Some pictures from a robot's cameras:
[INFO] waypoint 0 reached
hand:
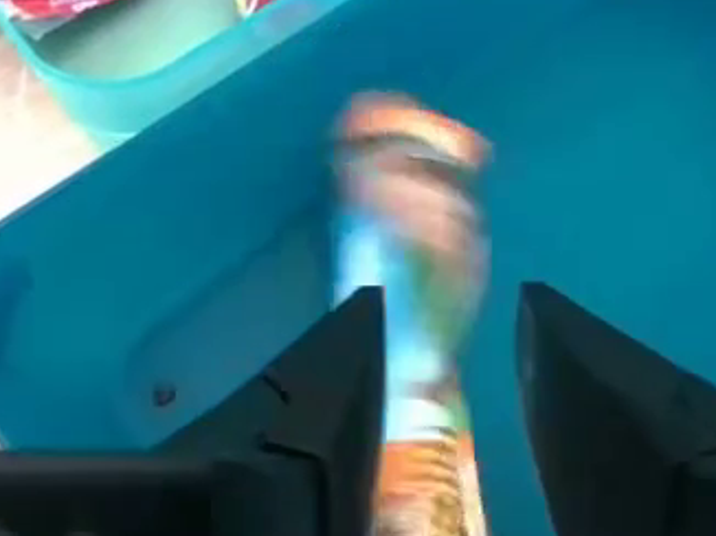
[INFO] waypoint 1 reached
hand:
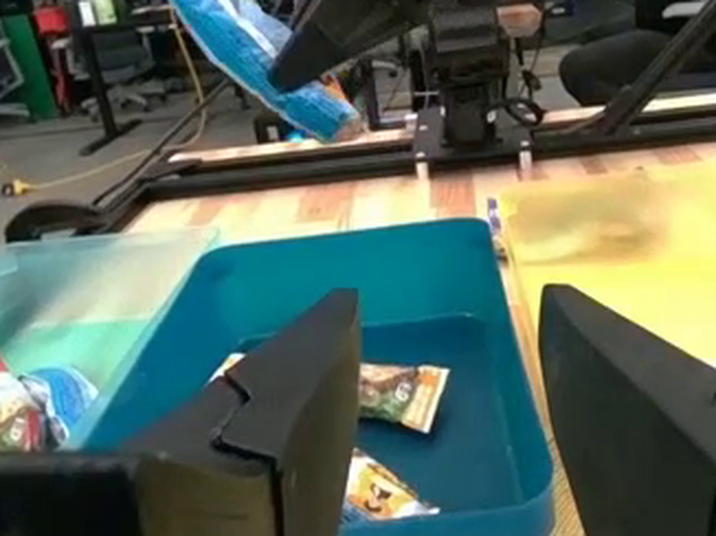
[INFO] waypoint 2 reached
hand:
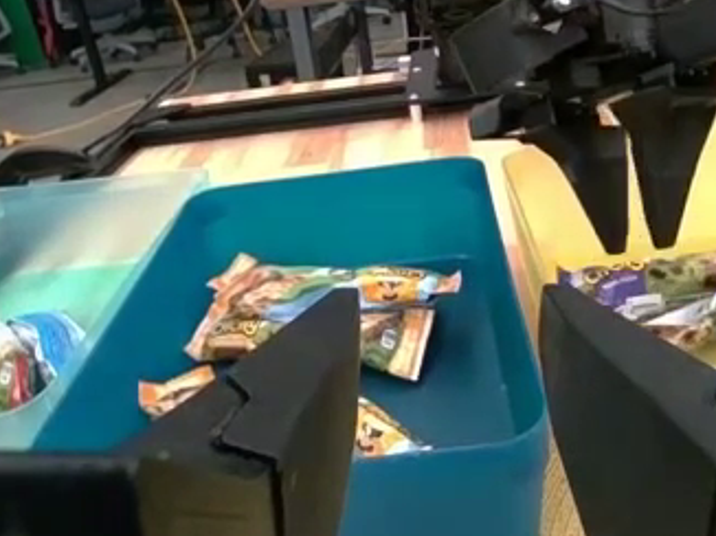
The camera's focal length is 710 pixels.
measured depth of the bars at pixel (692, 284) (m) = 0.353
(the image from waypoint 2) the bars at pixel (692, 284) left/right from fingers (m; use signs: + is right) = 0.140
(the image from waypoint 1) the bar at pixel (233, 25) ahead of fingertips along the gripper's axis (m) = 0.248
